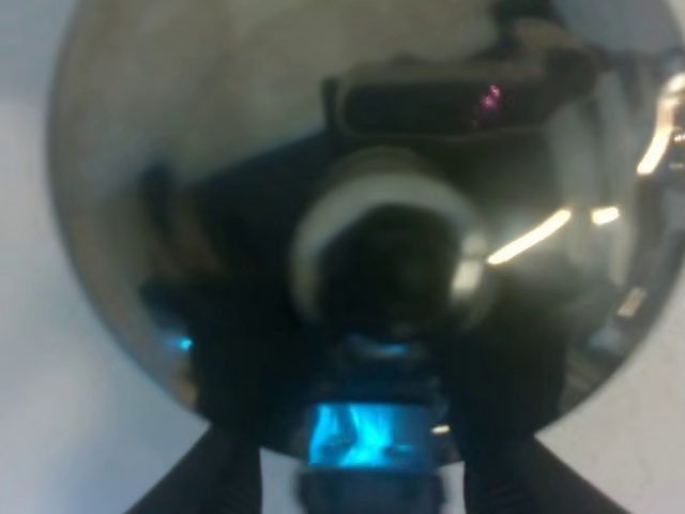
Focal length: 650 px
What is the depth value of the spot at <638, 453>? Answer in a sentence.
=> The depth is 190 millimetres.
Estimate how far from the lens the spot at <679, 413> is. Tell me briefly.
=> About 185 millimetres.
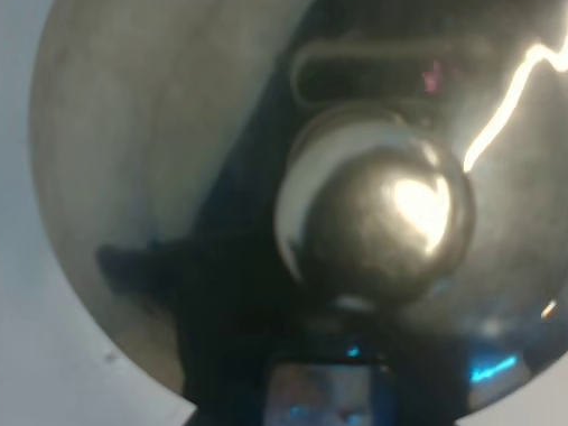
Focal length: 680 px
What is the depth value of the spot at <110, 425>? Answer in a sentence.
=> The depth is 287 millimetres.
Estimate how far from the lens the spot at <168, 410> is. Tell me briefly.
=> About 291 millimetres.
